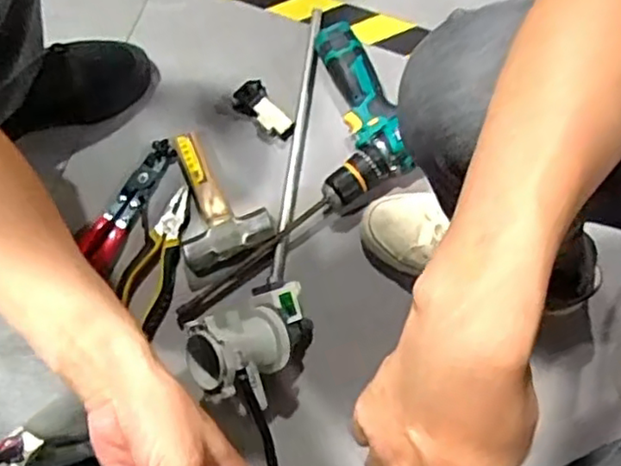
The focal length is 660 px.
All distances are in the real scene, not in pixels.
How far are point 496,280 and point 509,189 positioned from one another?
0.044m

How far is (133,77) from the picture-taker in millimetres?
842

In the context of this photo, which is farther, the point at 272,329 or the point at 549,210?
the point at 272,329

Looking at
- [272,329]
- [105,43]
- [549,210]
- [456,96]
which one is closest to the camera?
[549,210]

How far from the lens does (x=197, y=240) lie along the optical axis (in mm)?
783

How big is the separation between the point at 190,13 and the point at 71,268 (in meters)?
0.553

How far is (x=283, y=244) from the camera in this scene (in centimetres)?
80.5

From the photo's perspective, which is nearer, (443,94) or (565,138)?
(565,138)

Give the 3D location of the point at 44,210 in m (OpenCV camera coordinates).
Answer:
(-0.181, -0.015, 0.442)

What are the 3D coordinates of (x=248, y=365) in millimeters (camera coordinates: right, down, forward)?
(-64, 137, 683)

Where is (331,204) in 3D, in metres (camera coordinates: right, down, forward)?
(0.025, -0.035, 0.813)

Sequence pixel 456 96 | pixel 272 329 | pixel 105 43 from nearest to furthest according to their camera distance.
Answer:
pixel 456 96
pixel 272 329
pixel 105 43

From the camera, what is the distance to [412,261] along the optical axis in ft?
2.545

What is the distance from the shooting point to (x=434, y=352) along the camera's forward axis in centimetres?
30.2

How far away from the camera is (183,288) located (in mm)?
784

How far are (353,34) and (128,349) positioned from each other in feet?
1.882

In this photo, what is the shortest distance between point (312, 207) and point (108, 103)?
0.967 ft

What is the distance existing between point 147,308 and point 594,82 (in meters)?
0.591

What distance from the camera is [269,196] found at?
2.854ft

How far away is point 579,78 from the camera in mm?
313

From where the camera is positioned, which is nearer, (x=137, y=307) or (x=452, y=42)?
(x=452, y=42)

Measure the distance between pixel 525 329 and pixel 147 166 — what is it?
0.621 m

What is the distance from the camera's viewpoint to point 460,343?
29.6cm
